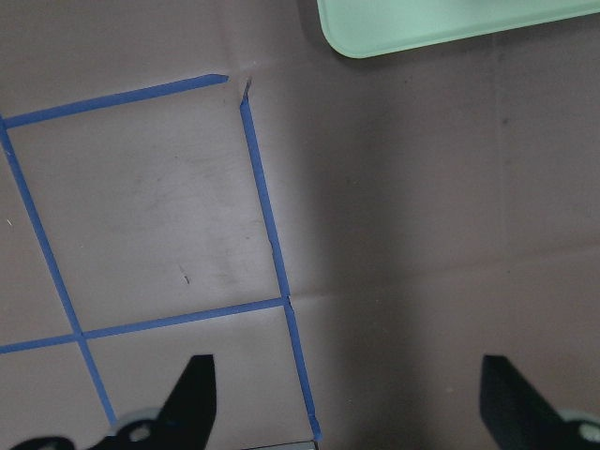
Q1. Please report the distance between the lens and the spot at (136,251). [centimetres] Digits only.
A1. 46.3

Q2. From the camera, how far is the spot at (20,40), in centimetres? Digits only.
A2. 40.4

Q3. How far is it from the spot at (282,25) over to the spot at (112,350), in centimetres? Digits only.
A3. 39.5

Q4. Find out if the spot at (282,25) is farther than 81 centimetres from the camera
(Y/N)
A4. N

